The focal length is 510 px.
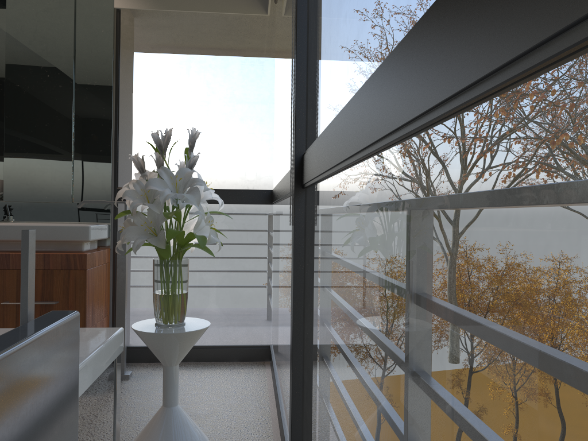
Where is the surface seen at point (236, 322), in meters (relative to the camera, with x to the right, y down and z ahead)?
(-0.97, 1.81, 8.62)

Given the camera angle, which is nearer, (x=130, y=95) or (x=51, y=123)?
(x=51, y=123)

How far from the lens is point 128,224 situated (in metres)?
1.93

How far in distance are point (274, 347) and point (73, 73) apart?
8.46ft

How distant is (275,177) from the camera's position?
366 cm

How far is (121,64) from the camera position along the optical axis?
7706mm

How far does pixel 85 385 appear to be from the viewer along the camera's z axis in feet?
4.64

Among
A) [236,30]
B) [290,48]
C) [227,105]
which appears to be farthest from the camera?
[236,30]

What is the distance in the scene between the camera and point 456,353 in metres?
17.6

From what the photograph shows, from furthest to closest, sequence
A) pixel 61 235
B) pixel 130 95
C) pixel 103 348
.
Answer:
pixel 130 95 → pixel 61 235 → pixel 103 348

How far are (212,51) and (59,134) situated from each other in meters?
6.25

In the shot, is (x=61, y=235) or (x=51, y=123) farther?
(x=51, y=123)

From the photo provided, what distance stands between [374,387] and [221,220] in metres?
3.38

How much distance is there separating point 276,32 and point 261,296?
8.97ft

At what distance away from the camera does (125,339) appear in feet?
9.36

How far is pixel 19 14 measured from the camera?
3046mm

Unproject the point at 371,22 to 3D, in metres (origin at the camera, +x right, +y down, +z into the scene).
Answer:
(0.25, -0.61, 1.62)

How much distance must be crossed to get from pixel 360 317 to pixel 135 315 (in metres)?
6.09

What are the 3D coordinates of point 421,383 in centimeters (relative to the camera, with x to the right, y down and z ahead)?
(66, 87, 265)

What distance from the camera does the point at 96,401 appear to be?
8.17 feet

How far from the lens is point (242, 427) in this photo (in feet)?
7.22

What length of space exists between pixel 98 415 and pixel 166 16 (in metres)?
7.36

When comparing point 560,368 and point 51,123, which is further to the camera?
point 51,123
